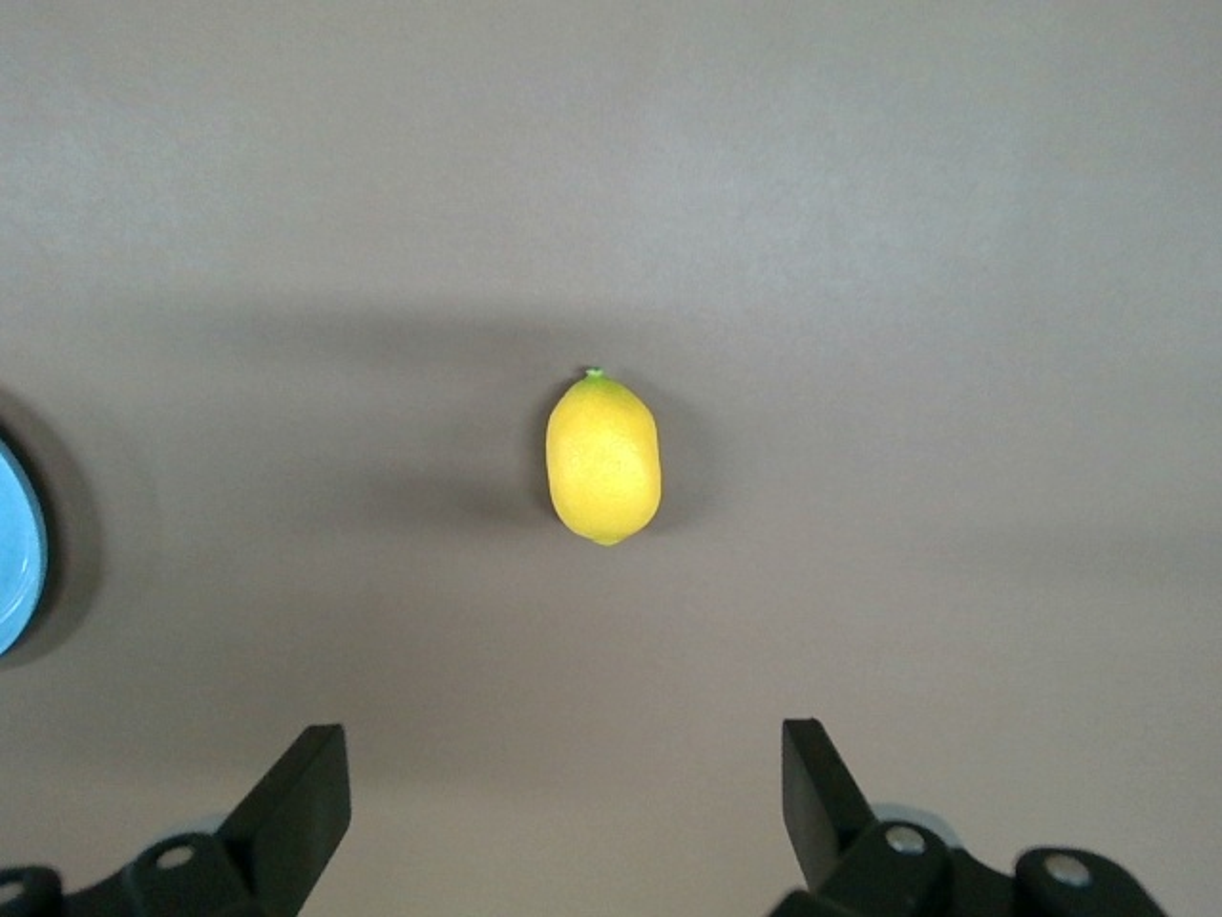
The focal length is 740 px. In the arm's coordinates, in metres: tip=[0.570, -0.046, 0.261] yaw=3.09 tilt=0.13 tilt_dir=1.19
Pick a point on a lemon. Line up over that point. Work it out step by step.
Lemon: at (604, 467)
Spot straight below the gripper: (606, 484)
Gap right in the image ≈ -0.001 m
Gap up in the image ≈ 0.009 m
Image right, in the arm's axes = (cos(yaw), sin(yaw)) = (cos(3.09), sin(3.09)) = (-0.999, 0.052)
Image up, in the arm's axes = (-sin(yaw), cos(yaw)) = (-0.052, -0.999)
Move = gap right × image right + gap up × image up = -0.001 × (-0.999, 0.052) + 0.009 × (-0.052, -0.999) = (0.001, -0.009) m
Goal = tip + move = (0.570, -0.046) + (0.001, -0.009) = (0.571, -0.055) m
Length of the move = √(0.001² + (-0.009)²) = 0.009 m
Lined up already (within 0.02 m)? 0.009 < 0.02, so yes
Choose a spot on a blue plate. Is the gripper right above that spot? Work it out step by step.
Blue plate: at (23, 526)
Spot straight below the gripper: (606, 484)
Gap right in the image ≈ -0.335 m
Gap up in the image ≈ -0.033 m
Image right, in the arm's axes = (cos(yaw), sin(yaw)) = (cos(3.09), sin(3.09)) = (-0.999, 0.052)
Image up, in the arm's axes = (-sin(yaw), cos(yaw)) = (-0.052, -0.999)
Move = gap right × image right + gap up × image up = -0.335 × (-0.999, 0.052) + (-0.033) × (-0.052, -0.999) = (0.336, 0.016) m
Goal = tip + move = (0.570, -0.046) + (0.336, 0.016) = (0.906, -0.030) m
Length of the move = √(0.336² + 0.016²) = 0.336 m
Lined up (within 0.02 m)? 0.336 ≥ 0.02, so no
